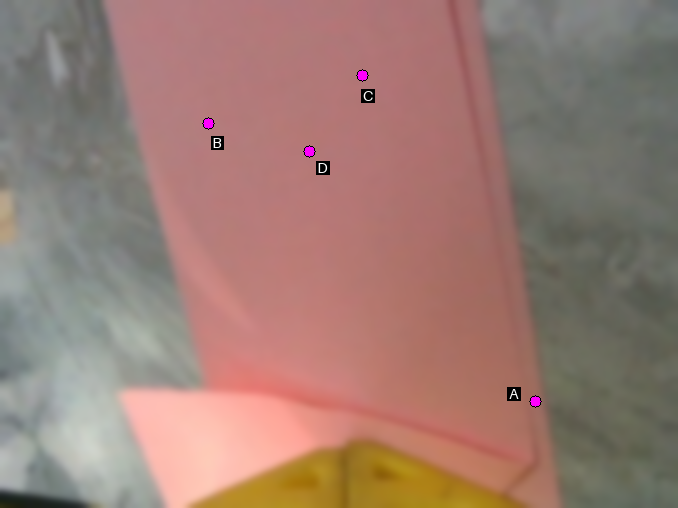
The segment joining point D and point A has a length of 4.5 cm.
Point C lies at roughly 7.3 cm from the camera.
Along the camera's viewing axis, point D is 8.7 cm out.
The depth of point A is 6.5 cm.
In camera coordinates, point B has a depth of 11.1 cm.
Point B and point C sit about 4.6 cm from each other.
